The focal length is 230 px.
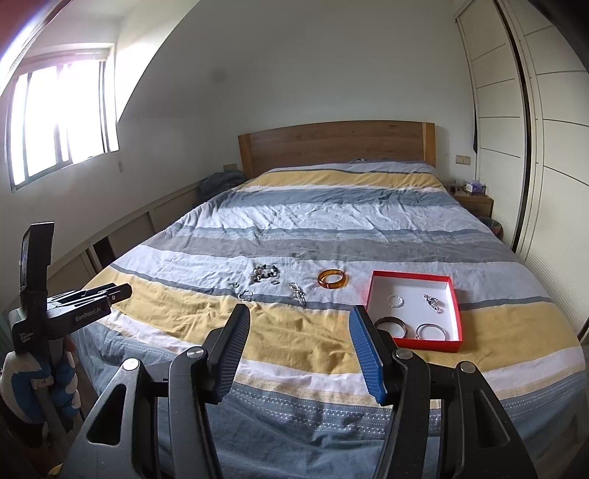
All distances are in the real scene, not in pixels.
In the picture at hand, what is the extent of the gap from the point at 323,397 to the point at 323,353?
0.095m

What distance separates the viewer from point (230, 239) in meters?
0.923

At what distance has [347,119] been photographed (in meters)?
1.762

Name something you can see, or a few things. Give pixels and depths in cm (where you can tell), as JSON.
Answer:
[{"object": "small ring", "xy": [395, 301]}, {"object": "silver bangle", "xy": [431, 331]}, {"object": "dark bangle", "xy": [391, 327]}, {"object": "red box", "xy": [454, 305], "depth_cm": 40.4}]

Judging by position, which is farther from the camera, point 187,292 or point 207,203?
point 207,203

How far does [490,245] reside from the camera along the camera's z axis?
24.43 inches

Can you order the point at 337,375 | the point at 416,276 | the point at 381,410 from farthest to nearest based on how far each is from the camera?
1. the point at 416,276
2. the point at 337,375
3. the point at 381,410

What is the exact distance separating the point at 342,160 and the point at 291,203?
94.0cm

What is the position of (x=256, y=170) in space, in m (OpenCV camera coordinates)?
(-0.432, -0.809, 2.143)

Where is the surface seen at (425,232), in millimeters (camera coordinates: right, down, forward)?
(486, -73, 785)

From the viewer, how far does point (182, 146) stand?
1.815 metres

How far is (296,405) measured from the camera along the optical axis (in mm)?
301

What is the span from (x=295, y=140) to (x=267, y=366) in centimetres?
197.5

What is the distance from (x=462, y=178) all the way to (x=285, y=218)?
184.4 cm

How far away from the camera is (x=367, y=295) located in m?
0.520

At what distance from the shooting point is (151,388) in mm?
61

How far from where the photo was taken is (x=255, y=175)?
7.120 feet
